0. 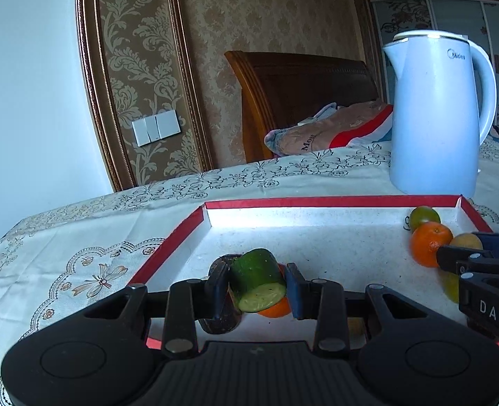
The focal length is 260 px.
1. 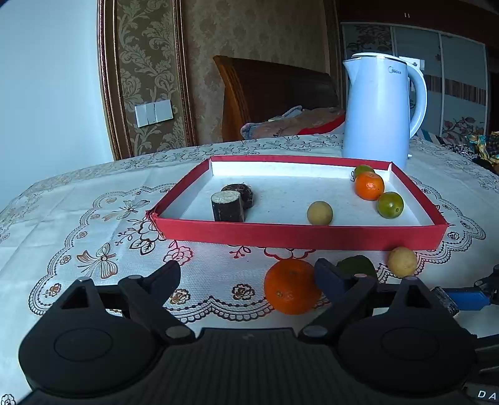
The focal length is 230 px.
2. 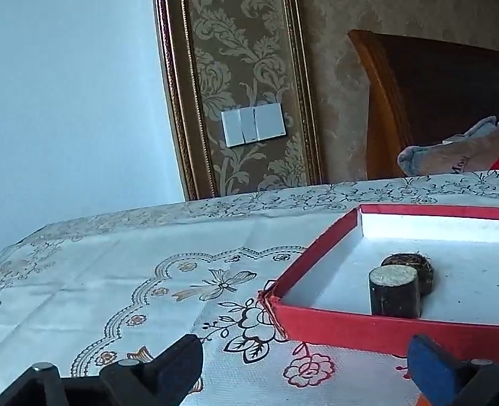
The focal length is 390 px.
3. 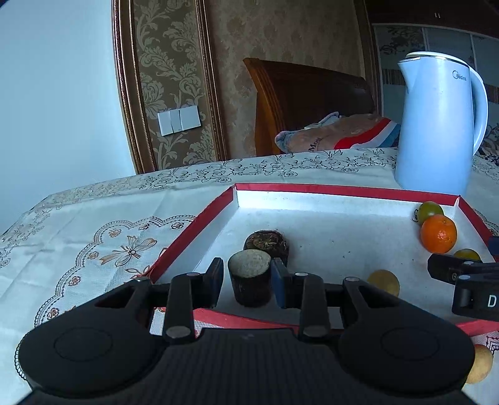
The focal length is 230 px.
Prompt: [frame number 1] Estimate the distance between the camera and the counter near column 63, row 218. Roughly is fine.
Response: It's about 12 inches away.

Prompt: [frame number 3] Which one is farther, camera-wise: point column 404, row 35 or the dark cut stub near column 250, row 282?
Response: Probably point column 404, row 35.

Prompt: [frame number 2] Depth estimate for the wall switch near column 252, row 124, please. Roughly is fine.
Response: Roughly 39 inches from the viewpoint.

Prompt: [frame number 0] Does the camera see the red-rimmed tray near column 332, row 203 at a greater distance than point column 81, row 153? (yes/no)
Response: No.

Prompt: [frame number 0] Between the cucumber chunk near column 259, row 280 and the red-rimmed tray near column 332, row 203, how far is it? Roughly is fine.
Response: Somewhere around 7 inches.

